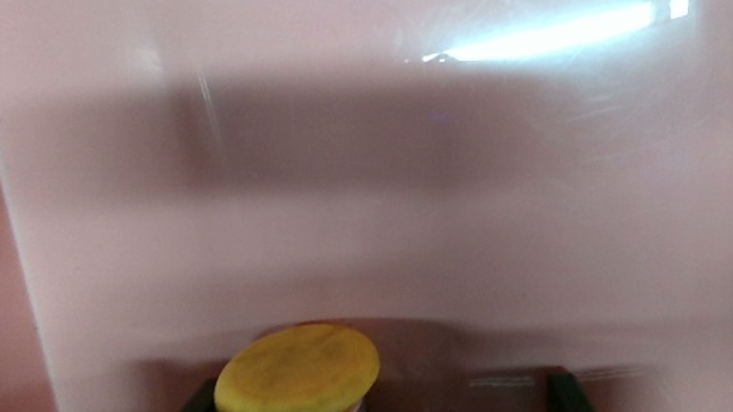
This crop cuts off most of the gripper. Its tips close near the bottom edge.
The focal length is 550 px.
Aligning the claw with the button near 297,381 in the tool frame takes 0.8 inches to the left and 0.9 inches up.
